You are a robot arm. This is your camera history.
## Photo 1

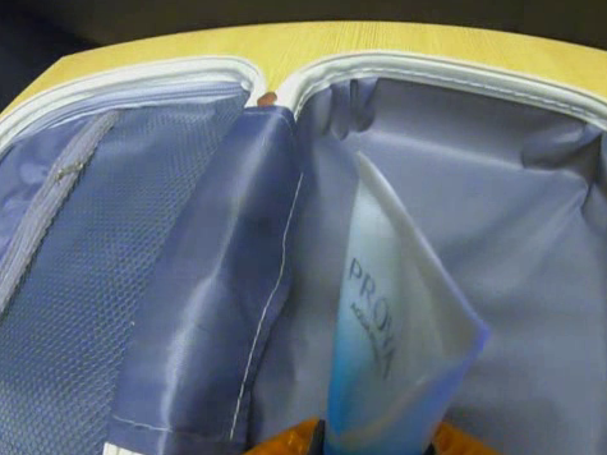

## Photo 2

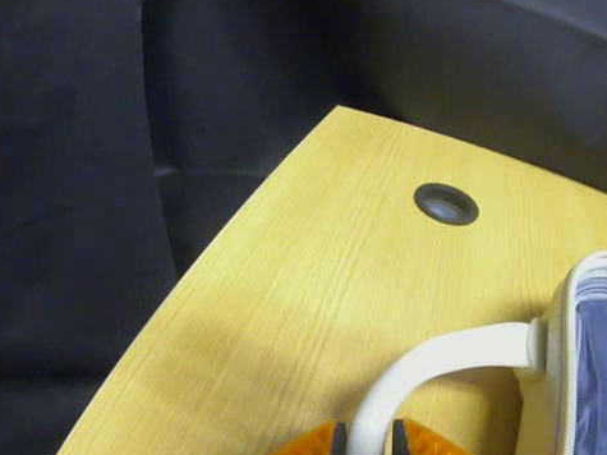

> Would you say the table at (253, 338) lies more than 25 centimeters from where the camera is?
no
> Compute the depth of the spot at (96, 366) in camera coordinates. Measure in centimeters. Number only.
54.1
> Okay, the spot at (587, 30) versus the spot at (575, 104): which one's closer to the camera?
spot at (587, 30)
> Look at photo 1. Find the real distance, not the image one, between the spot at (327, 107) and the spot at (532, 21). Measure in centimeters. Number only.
31.1
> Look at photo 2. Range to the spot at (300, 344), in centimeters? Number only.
18.9
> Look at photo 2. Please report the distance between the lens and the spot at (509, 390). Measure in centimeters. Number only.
17.3
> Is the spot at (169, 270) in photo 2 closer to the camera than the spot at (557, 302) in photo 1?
no
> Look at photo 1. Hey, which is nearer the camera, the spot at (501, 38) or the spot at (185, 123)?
spot at (185, 123)
